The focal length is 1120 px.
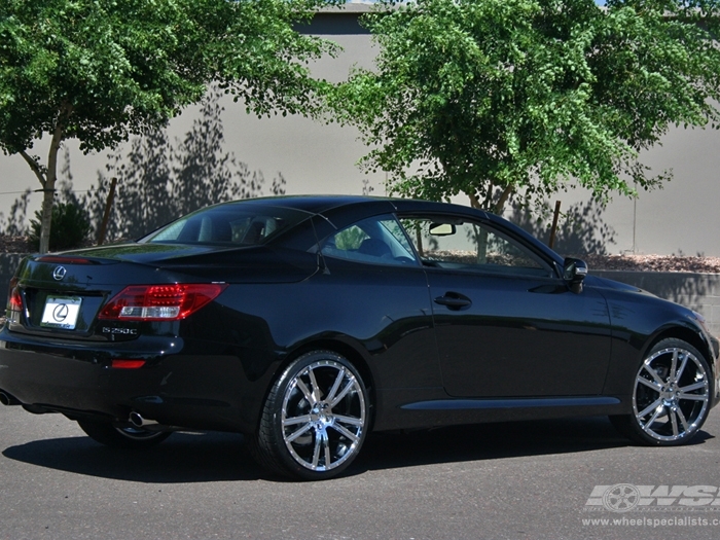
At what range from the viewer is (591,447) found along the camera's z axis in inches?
298

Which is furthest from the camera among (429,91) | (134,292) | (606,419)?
(429,91)

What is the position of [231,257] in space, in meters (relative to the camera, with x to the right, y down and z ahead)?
(-0.68, -0.07, 5.95)

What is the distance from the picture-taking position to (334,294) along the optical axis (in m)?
6.14

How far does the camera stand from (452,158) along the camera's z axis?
1344cm

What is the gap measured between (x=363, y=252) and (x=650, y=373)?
2325 mm

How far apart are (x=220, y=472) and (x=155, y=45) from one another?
748 centimetres

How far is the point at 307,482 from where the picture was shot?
20.0 feet

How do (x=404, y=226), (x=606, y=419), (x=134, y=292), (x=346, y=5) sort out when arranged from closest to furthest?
(x=134, y=292) < (x=404, y=226) < (x=606, y=419) < (x=346, y=5)

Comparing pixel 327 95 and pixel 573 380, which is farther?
pixel 327 95

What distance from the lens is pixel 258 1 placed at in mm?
14001

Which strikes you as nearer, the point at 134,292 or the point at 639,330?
the point at 134,292

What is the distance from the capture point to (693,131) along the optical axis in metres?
17.4

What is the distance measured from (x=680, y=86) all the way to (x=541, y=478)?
24.3 feet

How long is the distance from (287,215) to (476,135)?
6.95 m

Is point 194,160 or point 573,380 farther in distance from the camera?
point 194,160

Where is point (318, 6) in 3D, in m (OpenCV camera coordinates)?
(-0.56, -3.51, 14.97)

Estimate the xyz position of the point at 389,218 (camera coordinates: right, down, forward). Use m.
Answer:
(0.18, -0.31, 6.73)

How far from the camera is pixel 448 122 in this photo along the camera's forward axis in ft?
43.0

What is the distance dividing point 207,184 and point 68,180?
2488 mm

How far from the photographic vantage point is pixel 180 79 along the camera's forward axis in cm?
1322

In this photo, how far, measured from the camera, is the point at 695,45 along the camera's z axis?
42.2ft

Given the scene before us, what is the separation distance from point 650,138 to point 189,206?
26.5 feet
